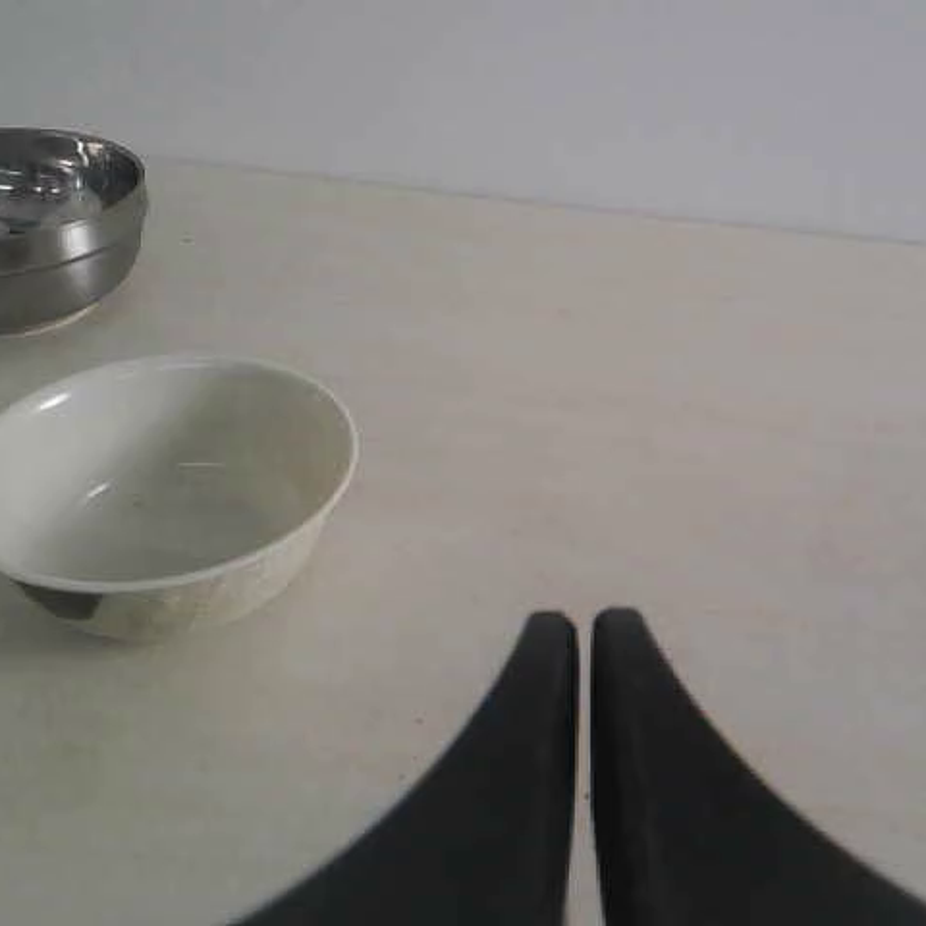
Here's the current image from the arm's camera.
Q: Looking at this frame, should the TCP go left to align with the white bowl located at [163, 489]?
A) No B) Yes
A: B) Yes
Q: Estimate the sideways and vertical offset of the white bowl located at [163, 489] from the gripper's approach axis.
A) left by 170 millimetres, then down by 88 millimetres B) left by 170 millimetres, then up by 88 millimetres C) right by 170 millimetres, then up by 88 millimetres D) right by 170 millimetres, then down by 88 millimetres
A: A) left by 170 millimetres, then down by 88 millimetres
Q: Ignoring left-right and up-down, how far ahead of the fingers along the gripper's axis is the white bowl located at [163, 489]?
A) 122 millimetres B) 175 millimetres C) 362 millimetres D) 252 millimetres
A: D) 252 millimetres
